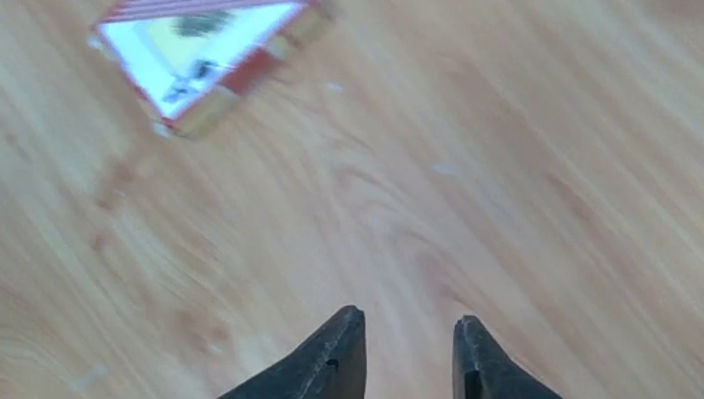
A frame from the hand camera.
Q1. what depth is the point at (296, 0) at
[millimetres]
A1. 280

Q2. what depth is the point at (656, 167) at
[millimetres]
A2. 245

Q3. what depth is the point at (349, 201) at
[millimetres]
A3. 282

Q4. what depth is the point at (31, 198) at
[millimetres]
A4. 331

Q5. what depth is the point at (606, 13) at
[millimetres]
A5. 260

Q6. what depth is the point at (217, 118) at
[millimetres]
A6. 307

